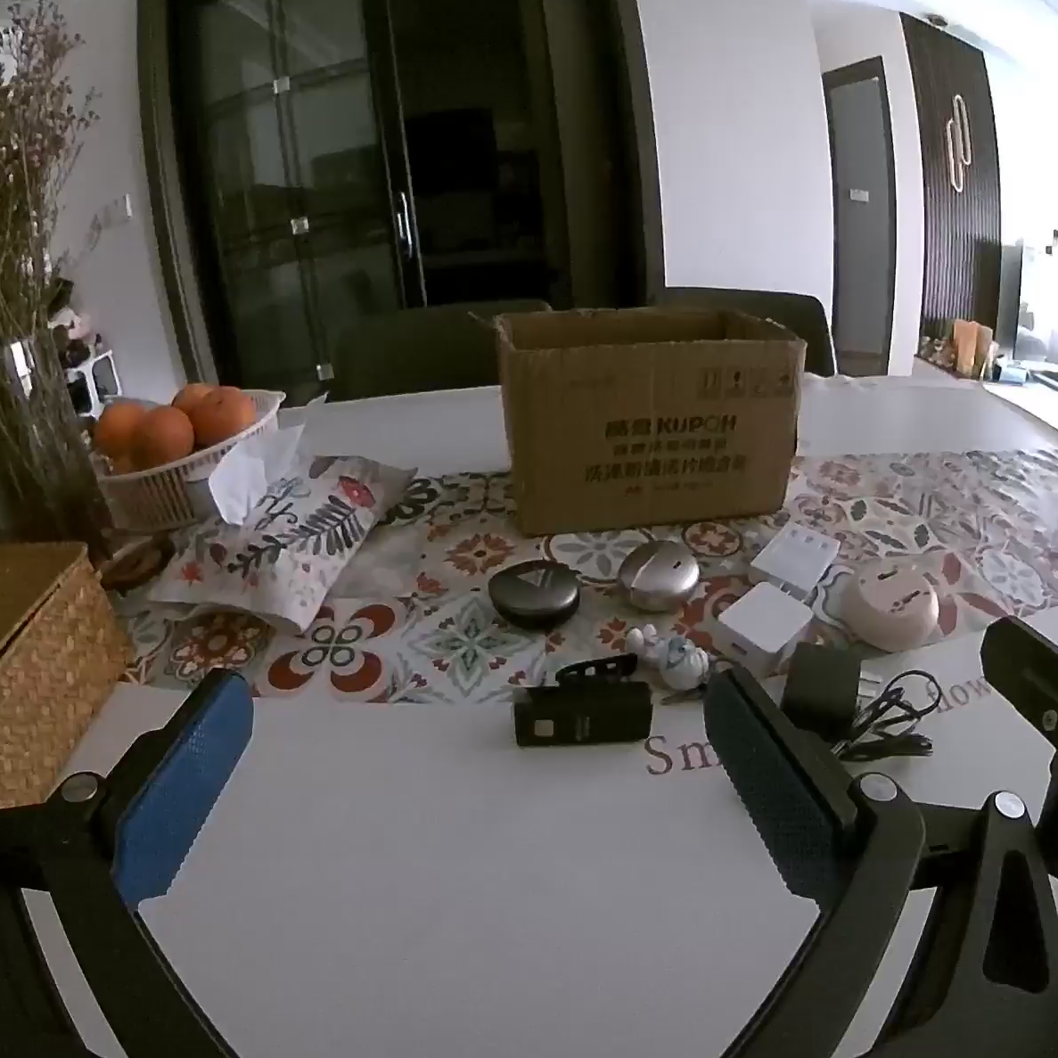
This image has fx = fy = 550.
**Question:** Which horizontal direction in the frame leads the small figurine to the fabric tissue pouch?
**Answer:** left

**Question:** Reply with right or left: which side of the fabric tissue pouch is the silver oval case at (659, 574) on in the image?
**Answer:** right

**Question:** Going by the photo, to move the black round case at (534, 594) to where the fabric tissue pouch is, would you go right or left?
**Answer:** left

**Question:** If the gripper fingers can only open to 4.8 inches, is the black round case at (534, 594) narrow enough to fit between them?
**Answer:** yes

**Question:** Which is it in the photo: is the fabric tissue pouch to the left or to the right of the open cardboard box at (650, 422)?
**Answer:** left

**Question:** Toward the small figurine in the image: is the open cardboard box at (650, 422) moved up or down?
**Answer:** down

